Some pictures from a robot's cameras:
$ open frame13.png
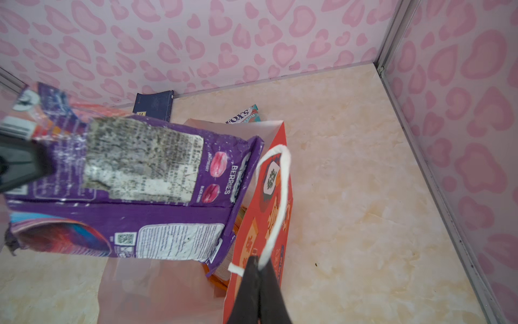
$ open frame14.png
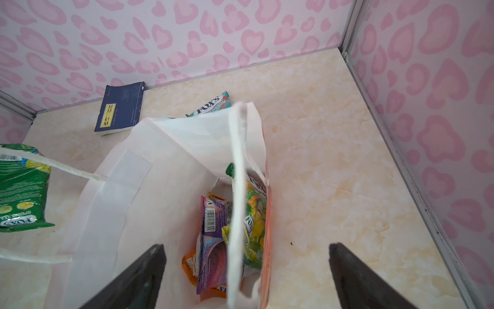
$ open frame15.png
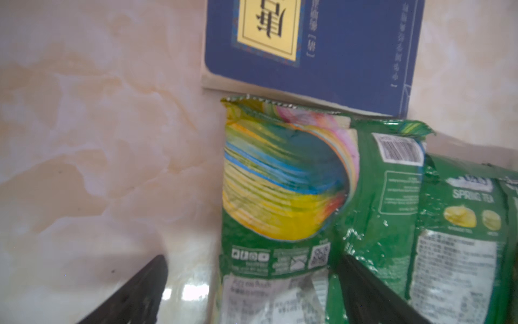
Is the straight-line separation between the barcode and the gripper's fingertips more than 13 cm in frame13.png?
No
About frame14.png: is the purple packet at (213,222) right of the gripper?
No
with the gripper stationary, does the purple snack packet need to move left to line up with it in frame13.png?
No
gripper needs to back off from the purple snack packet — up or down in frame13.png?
down
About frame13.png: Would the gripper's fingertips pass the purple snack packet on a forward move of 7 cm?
Yes
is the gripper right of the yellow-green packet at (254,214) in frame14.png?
No
